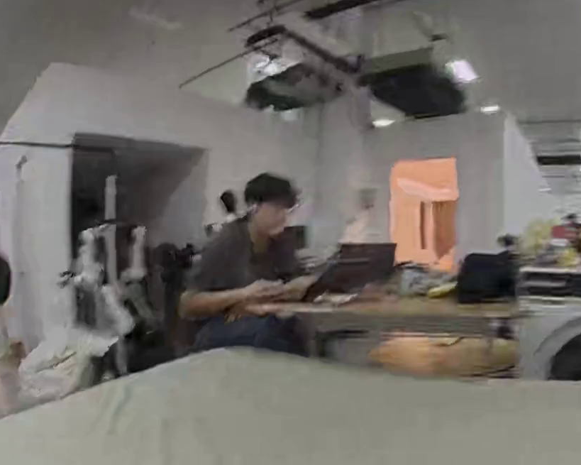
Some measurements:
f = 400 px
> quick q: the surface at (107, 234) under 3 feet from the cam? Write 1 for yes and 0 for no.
0
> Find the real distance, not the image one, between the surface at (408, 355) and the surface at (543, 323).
~2.3 feet
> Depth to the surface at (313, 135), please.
~22.7 feet
